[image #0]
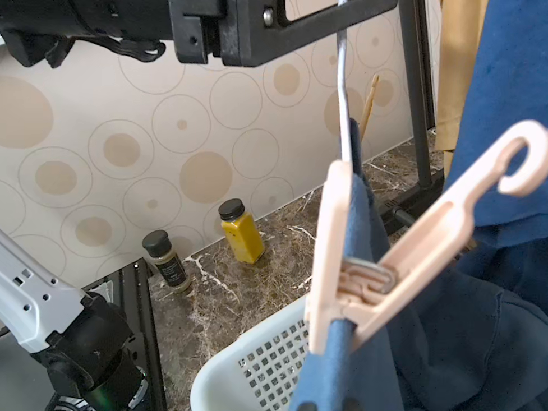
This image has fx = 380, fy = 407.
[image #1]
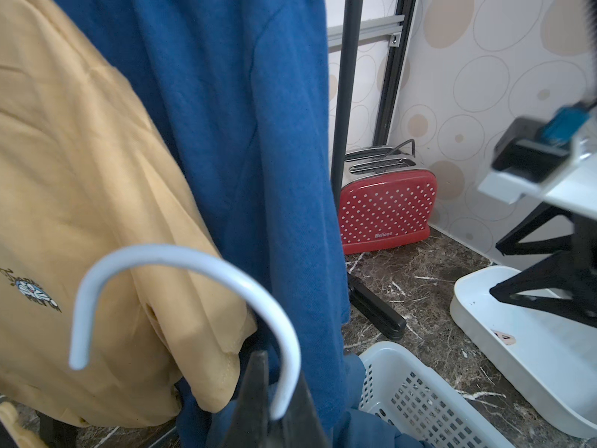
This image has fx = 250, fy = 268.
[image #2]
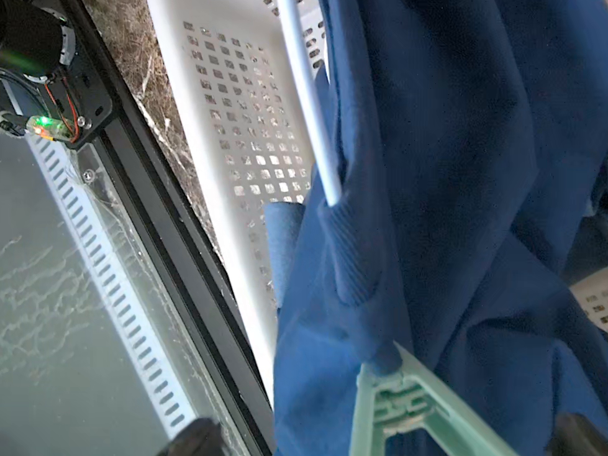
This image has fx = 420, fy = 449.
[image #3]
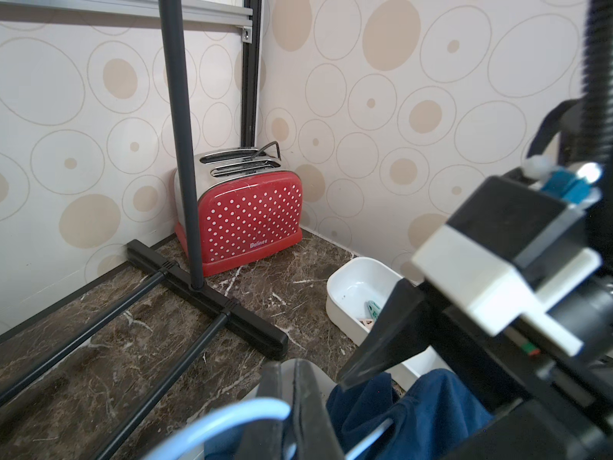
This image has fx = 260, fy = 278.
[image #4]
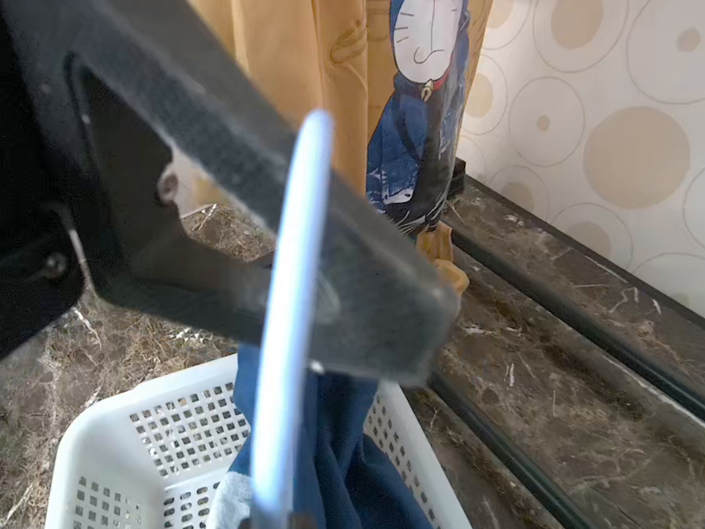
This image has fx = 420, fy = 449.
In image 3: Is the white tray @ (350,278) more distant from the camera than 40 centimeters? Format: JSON {"answer": true}
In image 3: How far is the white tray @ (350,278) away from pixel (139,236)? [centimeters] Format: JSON {"answer_cm": 48.7}
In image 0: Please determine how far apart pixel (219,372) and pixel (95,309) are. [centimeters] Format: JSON {"answer_cm": 17.9}
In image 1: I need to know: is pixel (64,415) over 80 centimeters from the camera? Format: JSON {"answer": false}
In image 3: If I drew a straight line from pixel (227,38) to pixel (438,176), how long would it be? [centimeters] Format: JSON {"answer_cm": 55.4}
